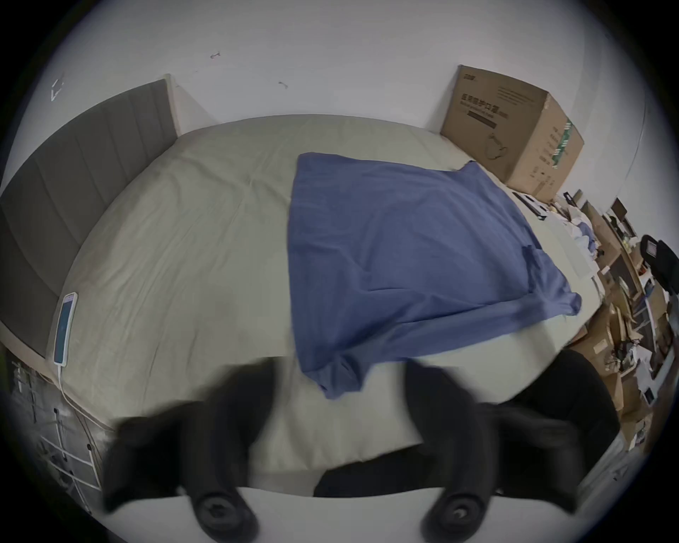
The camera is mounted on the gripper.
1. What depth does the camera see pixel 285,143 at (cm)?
Approximately 49.3 cm
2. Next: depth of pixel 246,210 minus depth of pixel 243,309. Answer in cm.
Approximately 9.6 cm
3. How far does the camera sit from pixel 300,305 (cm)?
Approximately 21.3 cm
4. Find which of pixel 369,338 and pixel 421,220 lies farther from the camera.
Pixel 421,220
